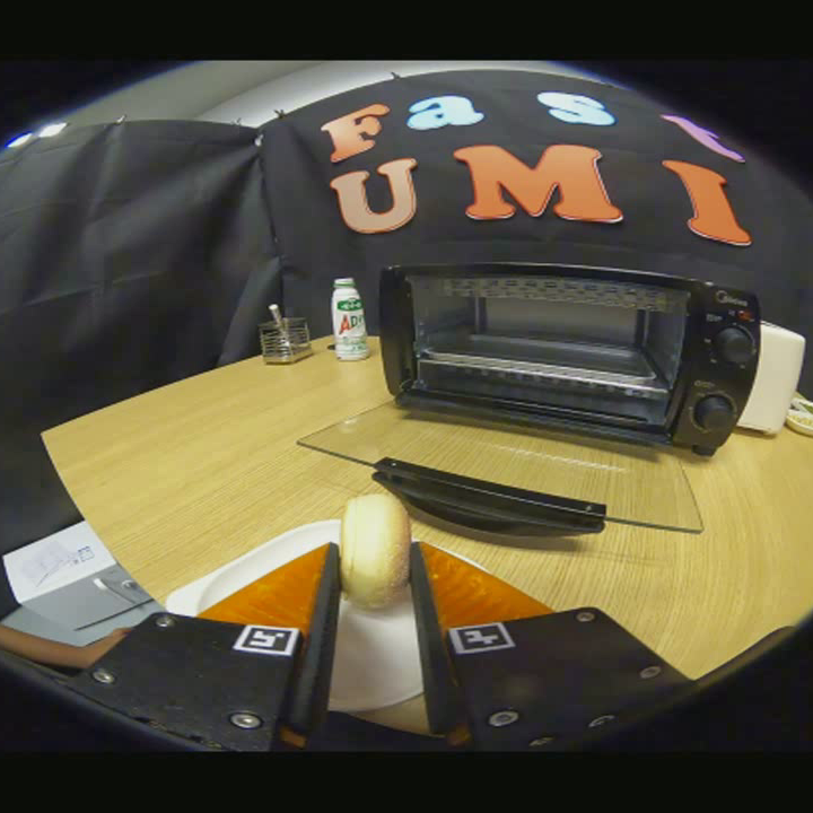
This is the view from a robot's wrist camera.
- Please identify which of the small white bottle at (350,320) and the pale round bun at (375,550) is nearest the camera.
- The pale round bun is nearer.
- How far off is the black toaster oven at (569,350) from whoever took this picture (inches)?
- I'd estimate 15.4 inches.
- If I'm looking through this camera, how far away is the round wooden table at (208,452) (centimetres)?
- I'd estimate 40.9 centimetres.
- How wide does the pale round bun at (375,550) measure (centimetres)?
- About 2.6 centimetres.
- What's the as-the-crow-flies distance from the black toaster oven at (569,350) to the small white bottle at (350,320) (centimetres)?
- Somewhere around 46.4 centimetres.
